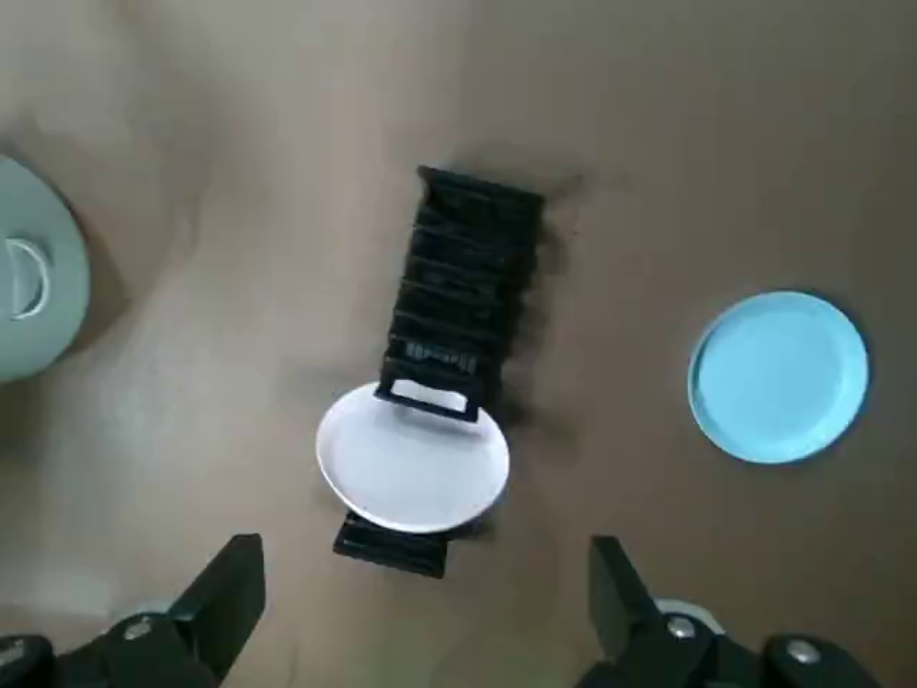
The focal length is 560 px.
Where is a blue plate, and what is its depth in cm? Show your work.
Location: (778, 374)
Opposite edges: (688, 377), (869, 377)
Apparent span = 869 − 688 = 181 px
Real span ≈ 18.6 cm
Depth = focal length × real span / apparent span = 560 × 18.6 / 181 = 57.5 cm
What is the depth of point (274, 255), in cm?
60.4
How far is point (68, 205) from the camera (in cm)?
60.3
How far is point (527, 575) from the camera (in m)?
0.655
